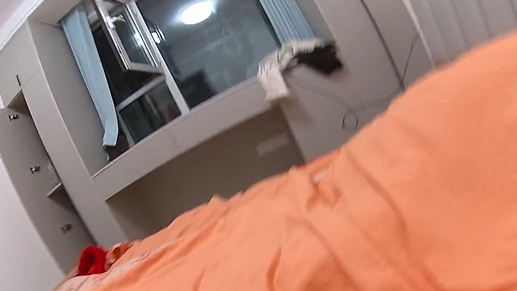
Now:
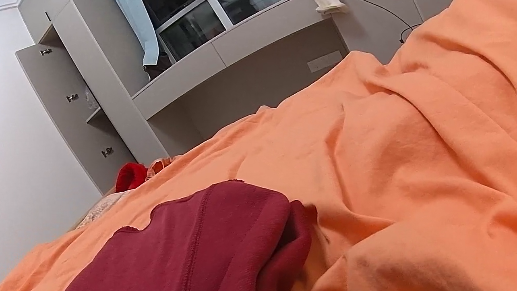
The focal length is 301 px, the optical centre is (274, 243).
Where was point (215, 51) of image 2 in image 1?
[171, 136]
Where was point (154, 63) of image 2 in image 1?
[114, 143]
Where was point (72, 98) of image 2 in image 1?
[35, 169]
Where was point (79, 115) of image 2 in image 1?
[41, 188]
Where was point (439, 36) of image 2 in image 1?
[360, 165]
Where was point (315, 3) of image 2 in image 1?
[264, 91]
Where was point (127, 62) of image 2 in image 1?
[88, 140]
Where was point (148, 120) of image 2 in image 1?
[106, 201]
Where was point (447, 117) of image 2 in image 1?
[352, 258]
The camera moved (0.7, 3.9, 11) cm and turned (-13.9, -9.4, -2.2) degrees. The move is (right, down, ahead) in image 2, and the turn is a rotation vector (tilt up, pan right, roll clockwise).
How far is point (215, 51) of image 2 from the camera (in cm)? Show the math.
Same point in image 1: (171, 136)
Lens distortion: too large to triangulate
Depth ≈ 145.5 cm
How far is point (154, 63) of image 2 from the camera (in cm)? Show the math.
Same point in image 1: (114, 143)
Lens distortion: too large to triangulate
Depth ≈ 166.6 cm
